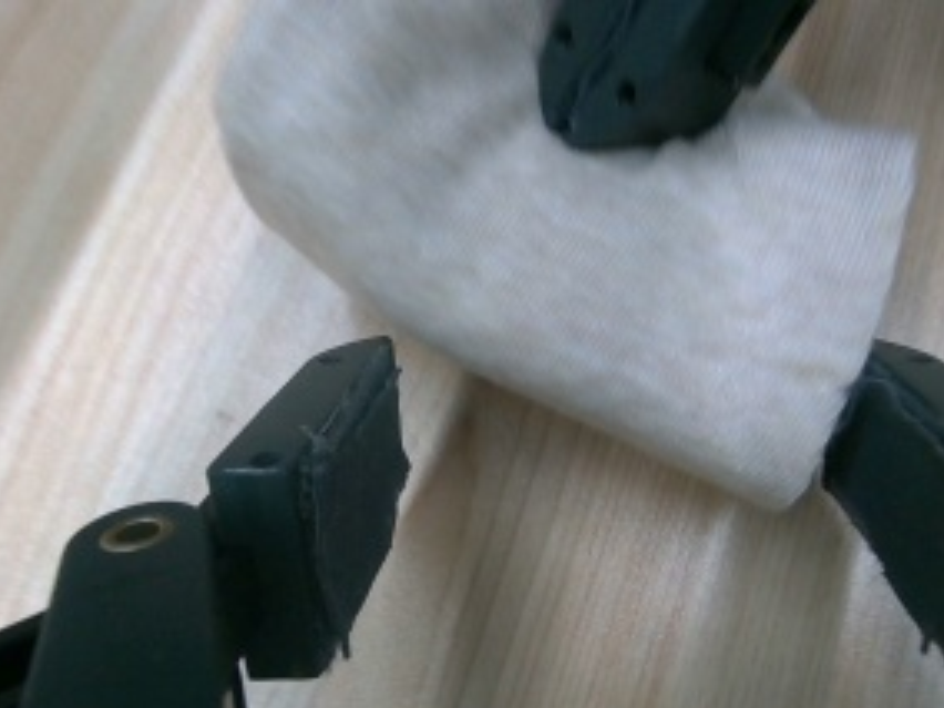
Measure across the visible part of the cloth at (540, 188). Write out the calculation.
Physical size ≈ 8.0 cm
Edge pixels: (232, 51), (870, 336)
Size in the image = √((870 - 232)² + (336 - 51)²) = 699 px
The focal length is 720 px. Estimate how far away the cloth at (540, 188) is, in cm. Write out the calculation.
Depth = focal length · physical size / size in the image = 720 · 8.0 / 699 = 8.2 cm
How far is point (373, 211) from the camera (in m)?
0.086
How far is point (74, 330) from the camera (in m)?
0.119
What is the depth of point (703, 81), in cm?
9.1
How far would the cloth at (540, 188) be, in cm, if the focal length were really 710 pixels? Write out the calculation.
Depth = focal length · physical size / size in the image = 710 · 8.0 / 699 = 8.1 cm
